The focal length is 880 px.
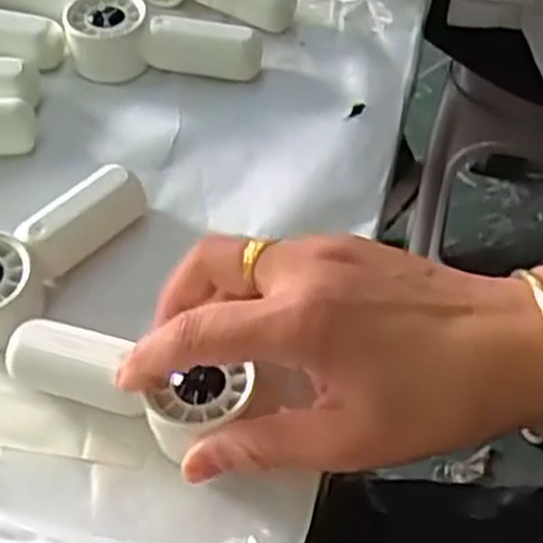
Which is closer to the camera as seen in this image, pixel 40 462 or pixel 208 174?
pixel 40 462

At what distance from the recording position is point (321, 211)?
0.449 metres

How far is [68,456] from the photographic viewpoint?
380mm

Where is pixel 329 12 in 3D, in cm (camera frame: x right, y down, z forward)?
(3.6, -15.9, 53.6)

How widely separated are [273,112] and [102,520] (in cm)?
23.5

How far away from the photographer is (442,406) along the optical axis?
12.17 inches

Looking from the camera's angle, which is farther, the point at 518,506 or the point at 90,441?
the point at 518,506

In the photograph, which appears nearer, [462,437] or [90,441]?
[462,437]

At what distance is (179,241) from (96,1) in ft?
0.543

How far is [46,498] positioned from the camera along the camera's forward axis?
0.370 meters

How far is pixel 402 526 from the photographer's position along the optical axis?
0.442 meters

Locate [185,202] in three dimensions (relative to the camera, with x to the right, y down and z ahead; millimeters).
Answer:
(-45, -36, 461)

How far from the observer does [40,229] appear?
0.413 m

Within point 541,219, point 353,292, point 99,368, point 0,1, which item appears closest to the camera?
point 353,292

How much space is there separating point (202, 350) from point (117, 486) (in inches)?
3.42

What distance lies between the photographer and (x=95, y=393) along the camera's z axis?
37.5 cm

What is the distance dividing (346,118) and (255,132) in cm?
5.0

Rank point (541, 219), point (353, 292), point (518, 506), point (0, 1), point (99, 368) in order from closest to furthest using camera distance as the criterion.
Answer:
point (353, 292) < point (99, 368) < point (518, 506) < point (0, 1) < point (541, 219)

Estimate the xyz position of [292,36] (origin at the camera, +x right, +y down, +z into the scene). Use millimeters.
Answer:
(13, -141, 524)

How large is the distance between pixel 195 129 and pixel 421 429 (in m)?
0.240

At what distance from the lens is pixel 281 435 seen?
326 millimetres

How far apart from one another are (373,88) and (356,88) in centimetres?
1.0

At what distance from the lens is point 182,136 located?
0.481 m
